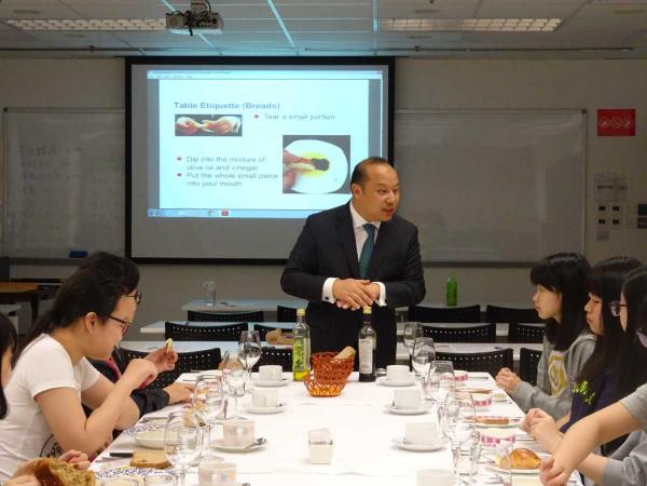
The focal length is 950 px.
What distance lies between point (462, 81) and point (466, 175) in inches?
35.3

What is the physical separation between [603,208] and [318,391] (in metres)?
6.18

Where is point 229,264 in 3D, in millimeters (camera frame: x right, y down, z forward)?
(-908, 202, 9109)

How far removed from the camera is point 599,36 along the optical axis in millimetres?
8344

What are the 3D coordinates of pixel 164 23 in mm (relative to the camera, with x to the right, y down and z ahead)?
(-1348, -1860, 8023)

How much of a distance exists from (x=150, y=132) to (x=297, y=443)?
255 inches

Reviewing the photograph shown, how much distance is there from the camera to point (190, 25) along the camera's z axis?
263 inches

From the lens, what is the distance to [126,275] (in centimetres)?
302

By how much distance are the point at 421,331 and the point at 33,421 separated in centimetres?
197

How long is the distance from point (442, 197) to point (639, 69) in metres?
2.23

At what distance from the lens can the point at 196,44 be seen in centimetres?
883

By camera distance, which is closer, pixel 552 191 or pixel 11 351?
pixel 11 351

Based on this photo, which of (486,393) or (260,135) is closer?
(486,393)

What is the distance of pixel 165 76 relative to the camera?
8.86 metres

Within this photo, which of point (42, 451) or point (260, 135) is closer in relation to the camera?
point (42, 451)

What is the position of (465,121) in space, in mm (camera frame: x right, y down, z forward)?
(1353, -1157, 9031)

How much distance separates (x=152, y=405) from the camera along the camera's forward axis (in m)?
3.33

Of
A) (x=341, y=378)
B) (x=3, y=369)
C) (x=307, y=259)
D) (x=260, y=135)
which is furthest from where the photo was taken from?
(x=260, y=135)

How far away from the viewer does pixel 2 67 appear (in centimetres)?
926

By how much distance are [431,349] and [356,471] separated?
3.99ft

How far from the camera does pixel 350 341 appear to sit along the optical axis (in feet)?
15.1

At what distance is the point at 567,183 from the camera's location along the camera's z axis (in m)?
9.02

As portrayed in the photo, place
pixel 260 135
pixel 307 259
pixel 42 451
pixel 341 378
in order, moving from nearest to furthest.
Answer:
pixel 42 451 < pixel 341 378 < pixel 307 259 < pixel 260 135
